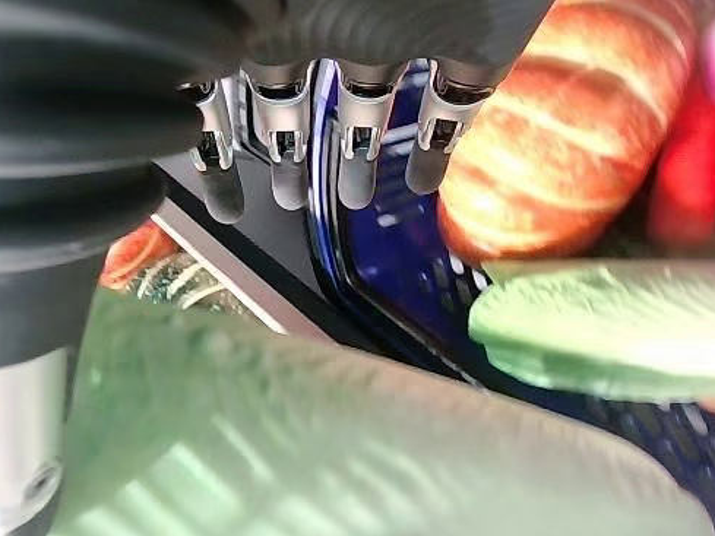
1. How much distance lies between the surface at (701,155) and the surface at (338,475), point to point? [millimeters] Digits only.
348
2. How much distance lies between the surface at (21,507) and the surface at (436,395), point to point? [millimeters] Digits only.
93
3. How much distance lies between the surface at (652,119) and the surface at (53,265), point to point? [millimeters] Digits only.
346
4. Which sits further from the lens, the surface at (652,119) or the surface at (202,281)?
surface at (202,281)
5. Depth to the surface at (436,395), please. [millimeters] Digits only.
123
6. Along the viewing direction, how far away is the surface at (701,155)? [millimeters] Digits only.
333
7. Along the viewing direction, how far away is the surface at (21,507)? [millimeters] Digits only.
63
